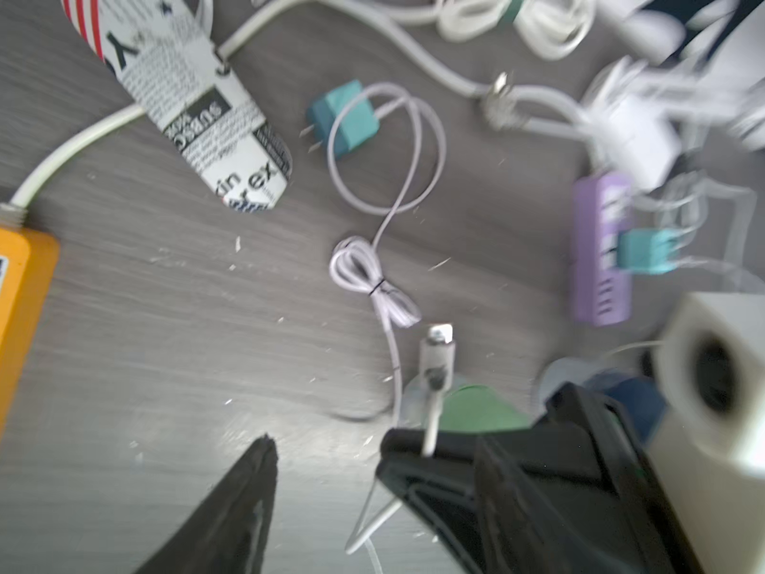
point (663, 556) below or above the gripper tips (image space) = Below
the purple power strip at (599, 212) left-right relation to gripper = Right
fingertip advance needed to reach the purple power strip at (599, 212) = 0.28 meters
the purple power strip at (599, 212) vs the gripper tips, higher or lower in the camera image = Higher
